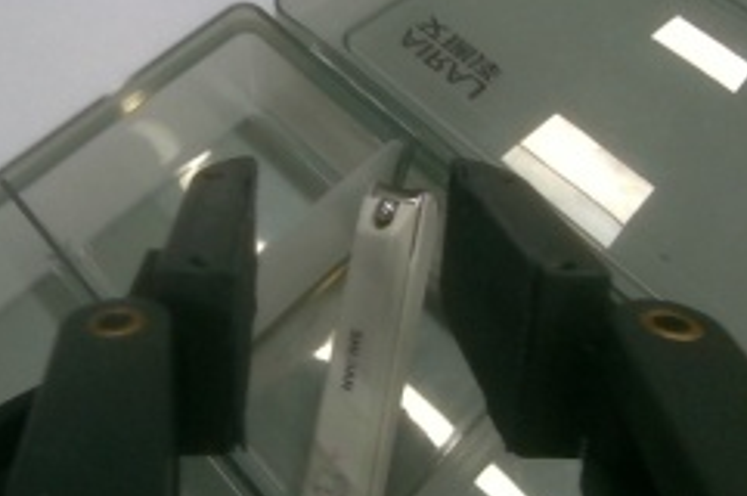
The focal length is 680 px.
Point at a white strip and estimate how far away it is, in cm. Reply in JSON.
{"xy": [680, 35], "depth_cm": 19.2}
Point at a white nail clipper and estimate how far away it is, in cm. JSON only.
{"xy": [395, 249], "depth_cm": 12.5}
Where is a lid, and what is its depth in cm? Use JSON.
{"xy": [612, 51], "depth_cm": 19.0}
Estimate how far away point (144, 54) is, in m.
0.196
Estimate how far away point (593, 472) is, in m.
0.072
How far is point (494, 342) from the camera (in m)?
0.084
